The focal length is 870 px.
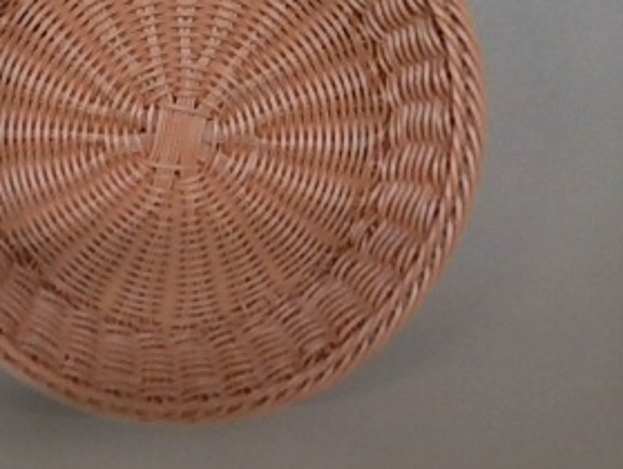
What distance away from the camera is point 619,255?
53.5cm

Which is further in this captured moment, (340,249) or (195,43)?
(340,249)

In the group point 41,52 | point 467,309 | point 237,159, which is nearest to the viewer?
point 41,52

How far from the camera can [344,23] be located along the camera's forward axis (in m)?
0.469

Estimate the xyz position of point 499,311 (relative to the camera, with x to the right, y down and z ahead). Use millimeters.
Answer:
(107, 46, 528)

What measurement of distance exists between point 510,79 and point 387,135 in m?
0.075

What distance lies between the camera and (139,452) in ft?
1.650

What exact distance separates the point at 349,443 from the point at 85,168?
0.228 meters

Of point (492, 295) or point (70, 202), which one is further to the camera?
point (492, 295)

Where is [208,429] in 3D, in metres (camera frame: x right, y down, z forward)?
(-0.061, 0.117, 0.509)

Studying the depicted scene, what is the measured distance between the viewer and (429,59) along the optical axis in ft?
1.469

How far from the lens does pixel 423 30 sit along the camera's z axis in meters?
0.443

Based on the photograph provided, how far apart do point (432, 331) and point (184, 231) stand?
6.25 inches

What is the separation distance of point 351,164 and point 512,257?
11.3cm

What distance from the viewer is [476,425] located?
541mm

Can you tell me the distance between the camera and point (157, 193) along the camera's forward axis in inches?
18.31

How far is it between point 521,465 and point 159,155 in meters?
0.294

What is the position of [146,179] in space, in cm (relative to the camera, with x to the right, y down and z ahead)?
(-8.9, -2.9, 46.3)

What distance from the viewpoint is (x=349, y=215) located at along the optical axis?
0.487 meters

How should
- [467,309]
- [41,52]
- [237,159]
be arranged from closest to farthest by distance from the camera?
[41,52] → [237,159] → [467,309]

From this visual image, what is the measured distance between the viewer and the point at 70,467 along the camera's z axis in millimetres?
497

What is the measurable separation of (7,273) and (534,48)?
307mm

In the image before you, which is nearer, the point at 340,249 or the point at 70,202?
the point at 70,202
